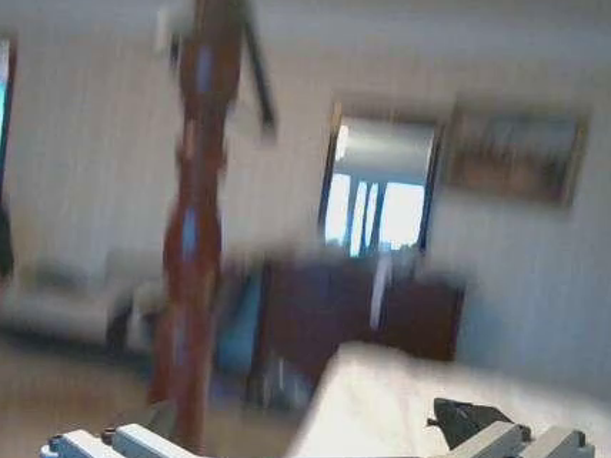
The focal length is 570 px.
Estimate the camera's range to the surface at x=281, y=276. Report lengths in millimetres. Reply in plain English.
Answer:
Along the camera's viewing axis, the surface at x=281, y=276 is 3325 mm out.
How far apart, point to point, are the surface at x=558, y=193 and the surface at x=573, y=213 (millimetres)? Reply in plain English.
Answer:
Going straight from the surface at x=558, y=193 to the surface at x=573, y=213 covers 153 mm.
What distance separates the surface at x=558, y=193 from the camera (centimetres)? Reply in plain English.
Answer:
The surface at x=558, y=193 is at a depth of 361.0 cm.
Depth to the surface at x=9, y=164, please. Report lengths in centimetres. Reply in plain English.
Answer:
The range from the camera to the surface at x=9, y=164 is 410.7 cm.
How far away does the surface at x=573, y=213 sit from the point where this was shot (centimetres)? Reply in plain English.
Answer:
The surface at x=573, y=213 lies at roughly 359.8 cm from the camera.
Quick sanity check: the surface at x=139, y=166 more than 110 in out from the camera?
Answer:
yes
